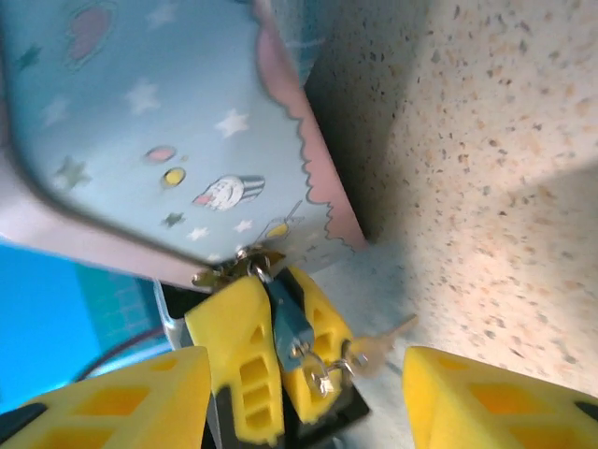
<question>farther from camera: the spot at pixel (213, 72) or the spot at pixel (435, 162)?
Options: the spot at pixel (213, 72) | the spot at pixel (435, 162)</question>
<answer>the spot at pixel (435, 162)</answer>
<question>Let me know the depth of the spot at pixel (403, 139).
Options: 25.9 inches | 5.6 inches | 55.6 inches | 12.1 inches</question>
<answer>5.6 inches</answer>
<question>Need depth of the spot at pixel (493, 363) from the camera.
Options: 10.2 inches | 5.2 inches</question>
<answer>5.2 inches</answer>
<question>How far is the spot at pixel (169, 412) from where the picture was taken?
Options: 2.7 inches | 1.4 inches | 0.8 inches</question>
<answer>2.7 inches</answer>
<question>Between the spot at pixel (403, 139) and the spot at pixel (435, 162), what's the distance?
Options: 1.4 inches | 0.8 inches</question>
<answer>0.8 inches</answer>
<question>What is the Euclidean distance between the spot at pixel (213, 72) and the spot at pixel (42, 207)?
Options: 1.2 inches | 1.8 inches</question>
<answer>1.8 inches</answer>
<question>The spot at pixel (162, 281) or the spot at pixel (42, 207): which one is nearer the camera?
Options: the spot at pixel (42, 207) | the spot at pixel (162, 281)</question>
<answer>the spot at pixel (42, 207)</answer>
